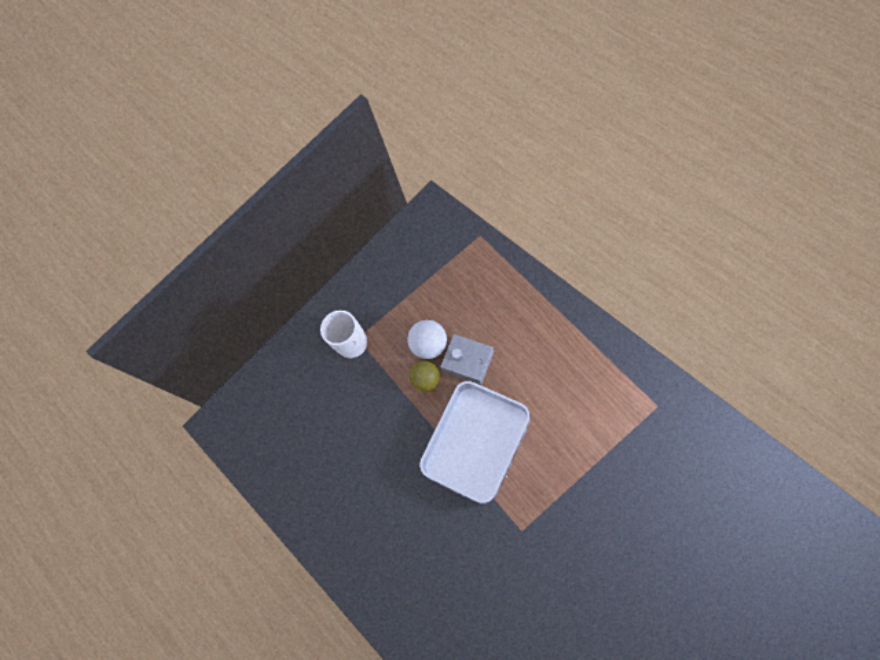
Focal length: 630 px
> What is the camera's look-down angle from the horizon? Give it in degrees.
68
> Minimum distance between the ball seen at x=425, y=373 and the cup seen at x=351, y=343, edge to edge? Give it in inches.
4
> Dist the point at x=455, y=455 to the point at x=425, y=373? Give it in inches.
6
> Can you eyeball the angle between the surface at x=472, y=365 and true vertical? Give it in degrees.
89
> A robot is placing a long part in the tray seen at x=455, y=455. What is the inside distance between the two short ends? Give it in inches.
7
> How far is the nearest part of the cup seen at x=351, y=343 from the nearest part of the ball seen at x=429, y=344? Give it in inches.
4
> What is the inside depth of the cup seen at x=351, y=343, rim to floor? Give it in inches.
3
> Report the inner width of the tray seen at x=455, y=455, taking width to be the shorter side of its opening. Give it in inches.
5
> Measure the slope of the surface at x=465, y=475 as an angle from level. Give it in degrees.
0
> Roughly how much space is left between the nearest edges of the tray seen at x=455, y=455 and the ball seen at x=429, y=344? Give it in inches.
3
